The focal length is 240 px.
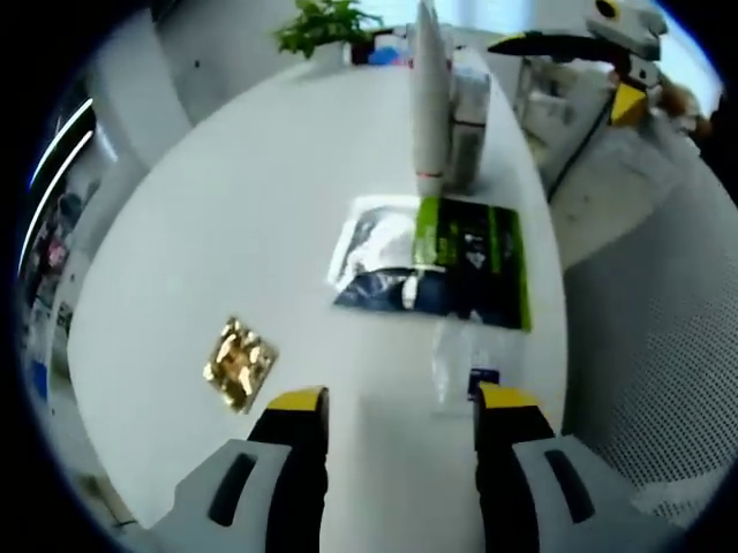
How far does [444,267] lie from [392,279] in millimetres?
41

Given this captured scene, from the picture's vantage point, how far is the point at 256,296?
0.619 feet

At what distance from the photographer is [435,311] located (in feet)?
0.557

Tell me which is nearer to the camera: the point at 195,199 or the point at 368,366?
the point at 368,366

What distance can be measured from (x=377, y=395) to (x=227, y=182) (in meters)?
0.366

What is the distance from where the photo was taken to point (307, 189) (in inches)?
9.88

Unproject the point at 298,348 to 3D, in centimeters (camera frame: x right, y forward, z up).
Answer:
(-7.0, 16.5, -4.7)

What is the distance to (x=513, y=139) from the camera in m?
0.285

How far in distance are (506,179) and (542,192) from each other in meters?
0.045

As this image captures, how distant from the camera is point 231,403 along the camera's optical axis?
0.472 feet

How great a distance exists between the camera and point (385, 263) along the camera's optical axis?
192 mm

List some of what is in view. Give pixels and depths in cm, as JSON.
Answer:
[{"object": "dark-and-green packet", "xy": [445, 258], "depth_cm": 18.8}, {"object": "gold sachet", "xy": [240, 364], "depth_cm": 16.0}, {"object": "blue label", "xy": [482, 377], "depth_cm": 14.7}]

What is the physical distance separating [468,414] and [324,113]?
1.665ft

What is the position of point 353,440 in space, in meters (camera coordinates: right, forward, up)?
(-0.026, 0.133, -0.101)

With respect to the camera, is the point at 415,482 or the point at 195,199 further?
the point at 195,199

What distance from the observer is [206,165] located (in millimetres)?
347

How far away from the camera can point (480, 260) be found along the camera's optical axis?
0.186m

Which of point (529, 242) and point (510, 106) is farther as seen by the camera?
point (510, 106)
